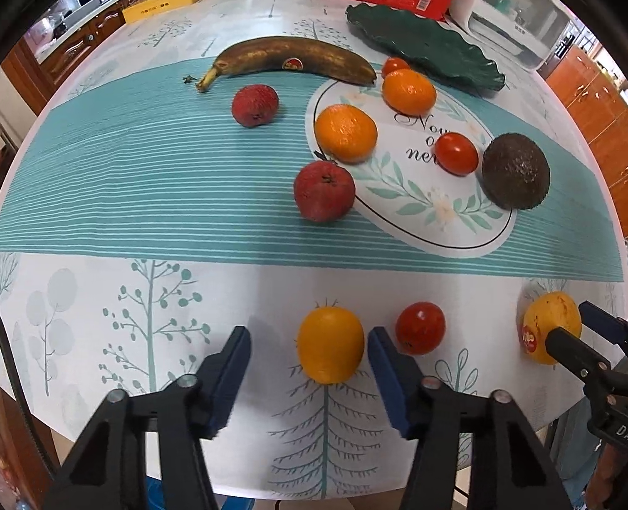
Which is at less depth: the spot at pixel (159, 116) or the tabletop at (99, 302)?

tabletop at (99, 302)

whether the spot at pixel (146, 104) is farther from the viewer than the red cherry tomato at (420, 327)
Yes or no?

yes

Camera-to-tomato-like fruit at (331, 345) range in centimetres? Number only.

10.4

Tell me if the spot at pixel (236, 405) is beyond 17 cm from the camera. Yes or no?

no

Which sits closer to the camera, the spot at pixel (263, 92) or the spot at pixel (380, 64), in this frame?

spot at pixel (263, 92)

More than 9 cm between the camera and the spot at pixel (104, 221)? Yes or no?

yes

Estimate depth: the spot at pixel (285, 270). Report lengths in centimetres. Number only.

14.0

